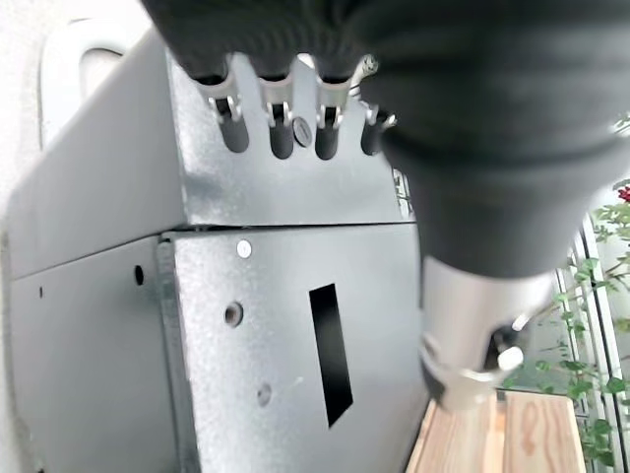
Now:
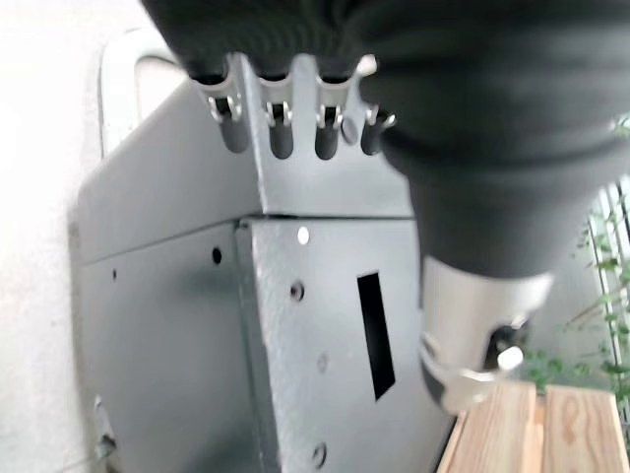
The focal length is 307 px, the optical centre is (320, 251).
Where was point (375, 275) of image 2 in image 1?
[330, 287]
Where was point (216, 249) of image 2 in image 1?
[138, 268]
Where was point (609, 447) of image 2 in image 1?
[569, 458]
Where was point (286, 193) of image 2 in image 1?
[222, 202]
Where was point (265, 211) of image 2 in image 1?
[192, 223]
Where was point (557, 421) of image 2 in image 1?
[518, 430]
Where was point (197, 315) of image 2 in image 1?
[120, 343]
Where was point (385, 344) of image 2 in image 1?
[341, 362]
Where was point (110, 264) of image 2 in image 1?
[37, 281]
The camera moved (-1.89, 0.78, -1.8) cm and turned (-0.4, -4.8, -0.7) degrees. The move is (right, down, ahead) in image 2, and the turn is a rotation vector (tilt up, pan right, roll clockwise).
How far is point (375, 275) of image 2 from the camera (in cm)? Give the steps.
Match in image 1: (330, 287)
Lens distortion: small
With the camera's turn undone = (330, 287) rotated by (0.4, 4.8, 0.7) degrees = (355, 285)
Shift in x = 355 - 375 = -20 px
Pixels from centre = 355 - 320 = 35 px
Depth = (focal length · move right - pixels from centre · move ahead) / shift = (307 · (-1.89) - 35 · (-1.8)) / (-20) = (-580.23 - (-63)) / (-20) = -517.23 / (-20) = 25.9 cm
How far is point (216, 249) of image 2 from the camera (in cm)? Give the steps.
Match in image 1: (138, 268)
Lens distortion: small
With the camera's turn undone = (138, 268) rotated by (0.4, 4.8, 0.7) degrees = (171, 263)
Shift in x = 171 - 216 = -45 px
Pixels from centre = 171 - 320 = -149 px
Depth = (focal length · move right - pixels from centre · move ahead) / shift = (307 · (-1.89) - (-149) · (-1.8)) / (-45) = (-580.23 - 268.2) / (-45) = -848.43 / (-45) = 18.9 cm
